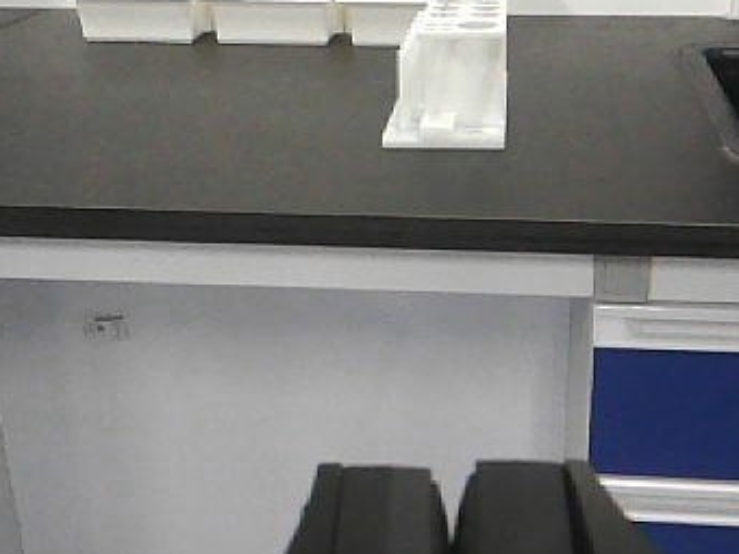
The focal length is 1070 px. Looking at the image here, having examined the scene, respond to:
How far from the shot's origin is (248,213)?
0.742 metres

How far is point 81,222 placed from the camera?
76.2 cm

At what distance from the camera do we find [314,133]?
90.5 cm

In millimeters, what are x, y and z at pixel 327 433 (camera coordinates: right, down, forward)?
(-47, 175, 1216)

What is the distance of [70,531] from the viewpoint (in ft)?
4.373

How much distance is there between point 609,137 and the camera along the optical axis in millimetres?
876

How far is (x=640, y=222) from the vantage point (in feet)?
2.299

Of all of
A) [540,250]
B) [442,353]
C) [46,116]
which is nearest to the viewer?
[540,250]

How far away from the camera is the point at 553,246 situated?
712 mm

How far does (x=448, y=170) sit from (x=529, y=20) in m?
0.599

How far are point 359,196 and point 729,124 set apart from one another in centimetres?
34.3

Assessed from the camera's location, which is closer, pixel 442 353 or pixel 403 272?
pixel 403 272

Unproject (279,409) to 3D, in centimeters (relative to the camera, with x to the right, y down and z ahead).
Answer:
(-10.0, 14.8, 121.5)

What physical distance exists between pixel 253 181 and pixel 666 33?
0.658 meters

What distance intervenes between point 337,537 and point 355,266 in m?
0.644

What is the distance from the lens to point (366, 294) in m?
1.146

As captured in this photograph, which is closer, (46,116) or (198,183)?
(198,183)
